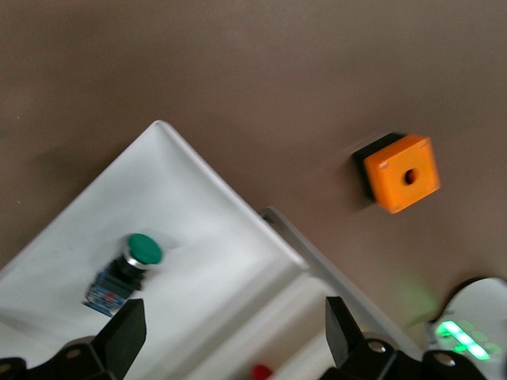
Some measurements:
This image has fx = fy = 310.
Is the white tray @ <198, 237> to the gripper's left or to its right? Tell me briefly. For the white tray @ <198, 237>, it's left.
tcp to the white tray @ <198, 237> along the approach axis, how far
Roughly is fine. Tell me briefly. The white tray @ <198, 237>: 169 millimeters.
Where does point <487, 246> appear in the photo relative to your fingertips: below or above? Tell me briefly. In the photo, point <487, 246> is above the fingertips.
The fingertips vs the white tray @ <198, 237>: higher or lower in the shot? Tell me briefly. In the shot, the fingertips appear lower than the white tray @ <198, 237>.
